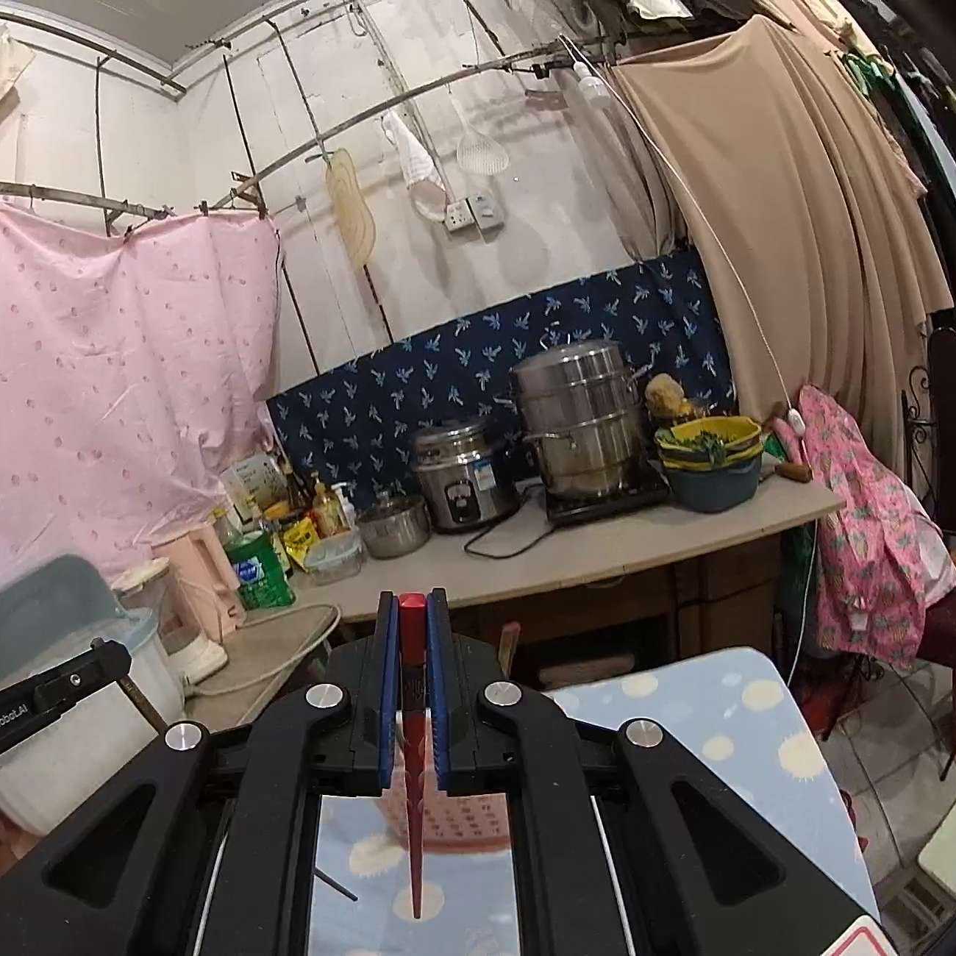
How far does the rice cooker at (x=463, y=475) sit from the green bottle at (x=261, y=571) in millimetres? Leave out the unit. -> 524
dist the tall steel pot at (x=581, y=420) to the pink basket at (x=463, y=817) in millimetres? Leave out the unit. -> 769
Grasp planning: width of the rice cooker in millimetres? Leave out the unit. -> 193
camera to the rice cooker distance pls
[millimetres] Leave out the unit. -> 1087
